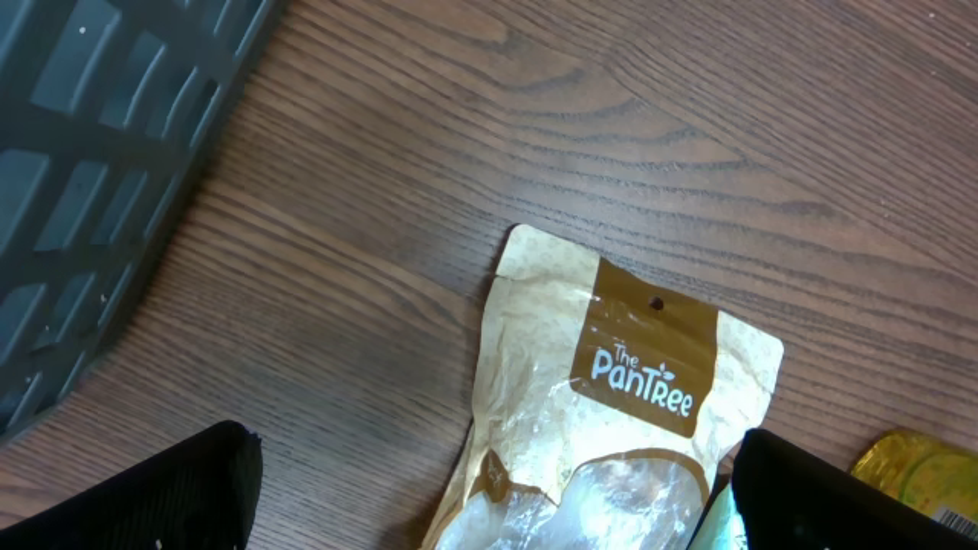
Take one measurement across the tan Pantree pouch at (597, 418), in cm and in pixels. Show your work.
Physical size ≈ 12.3 cm
Edge pixels: (475, 386), (725, 452)
Apparent size = sqrt((725 - 475)^2 + (452 - 386)^2) = 259 px
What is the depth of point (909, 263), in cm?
25.7
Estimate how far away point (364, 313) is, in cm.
23.3
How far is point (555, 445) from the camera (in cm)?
21.0
